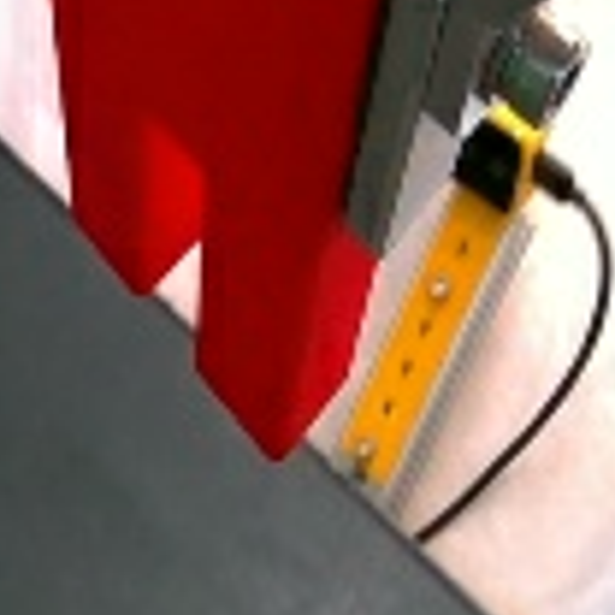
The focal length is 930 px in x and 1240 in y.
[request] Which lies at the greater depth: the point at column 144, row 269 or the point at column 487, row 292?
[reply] The point at column 487, row 292
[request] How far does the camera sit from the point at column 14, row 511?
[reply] 46.0 cm
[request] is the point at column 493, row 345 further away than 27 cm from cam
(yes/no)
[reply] Yes
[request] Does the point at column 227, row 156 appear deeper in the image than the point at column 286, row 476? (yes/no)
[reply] No
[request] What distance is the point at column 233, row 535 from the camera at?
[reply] 46.4 cm
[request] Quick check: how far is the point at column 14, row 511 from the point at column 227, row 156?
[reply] 36.5 cm
